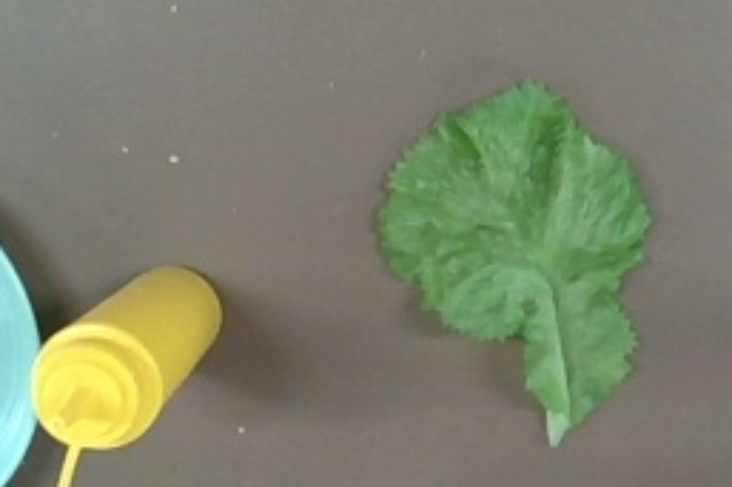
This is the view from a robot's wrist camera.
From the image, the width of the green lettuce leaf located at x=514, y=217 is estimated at 14.4 centimeters.
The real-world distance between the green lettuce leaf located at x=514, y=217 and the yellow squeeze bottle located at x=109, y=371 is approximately 21.2 centimeters.
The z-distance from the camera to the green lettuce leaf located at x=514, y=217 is 51.8 centimeters.
